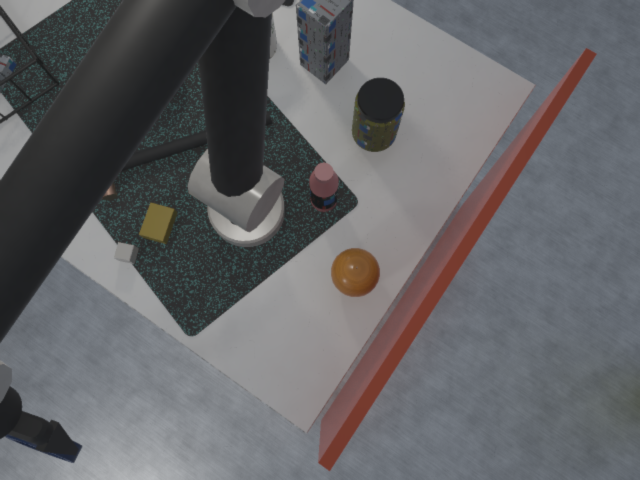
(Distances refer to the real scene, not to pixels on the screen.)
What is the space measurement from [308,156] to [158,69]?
598 millimetres

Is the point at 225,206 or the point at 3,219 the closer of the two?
the point at 3,219

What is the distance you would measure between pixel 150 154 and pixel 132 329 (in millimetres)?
852

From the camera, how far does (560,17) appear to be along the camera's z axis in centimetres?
198.8

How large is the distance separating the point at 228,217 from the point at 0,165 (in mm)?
496

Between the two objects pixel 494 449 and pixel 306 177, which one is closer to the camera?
pixel 306 177

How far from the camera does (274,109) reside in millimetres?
1102

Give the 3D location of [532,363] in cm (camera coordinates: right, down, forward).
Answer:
(62.4, 36.2, 172.2)

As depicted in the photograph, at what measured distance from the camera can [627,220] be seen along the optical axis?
5.975 feet

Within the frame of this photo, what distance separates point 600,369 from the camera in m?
1.717

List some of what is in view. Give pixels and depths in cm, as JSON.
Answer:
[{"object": "block", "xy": [126, 253], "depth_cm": 101.0}]

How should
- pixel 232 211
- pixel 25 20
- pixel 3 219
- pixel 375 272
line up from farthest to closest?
pixel 25 20 → pixel 375 272 → pixel 232 211 → pixel 3 219

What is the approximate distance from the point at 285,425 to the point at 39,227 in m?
1.309

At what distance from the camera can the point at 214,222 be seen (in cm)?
101.6

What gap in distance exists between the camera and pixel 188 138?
1062 mm

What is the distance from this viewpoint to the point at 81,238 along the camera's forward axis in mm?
1049

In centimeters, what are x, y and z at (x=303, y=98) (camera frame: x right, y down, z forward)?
(-3.1, -26.8, 111.0)

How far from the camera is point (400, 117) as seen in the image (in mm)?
976
